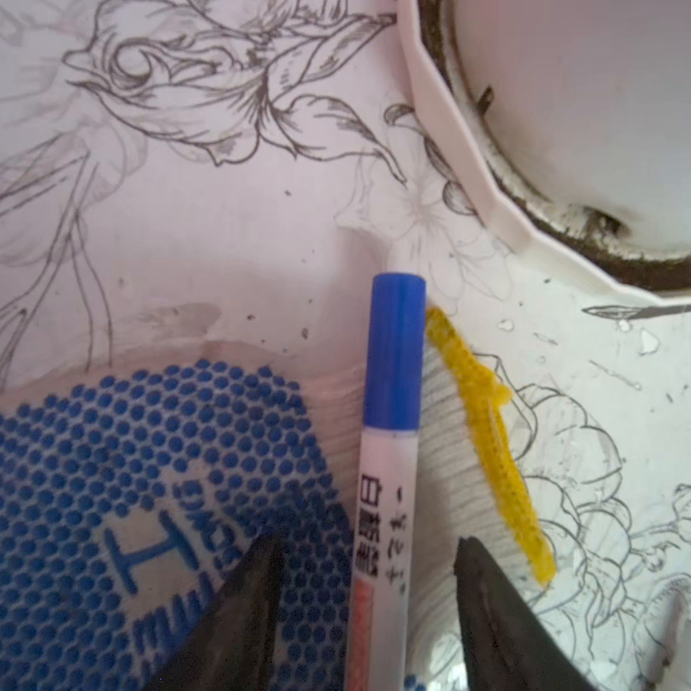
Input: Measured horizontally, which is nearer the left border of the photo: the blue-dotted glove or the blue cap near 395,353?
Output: The blue-dotted glove
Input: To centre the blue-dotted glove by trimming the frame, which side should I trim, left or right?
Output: Right
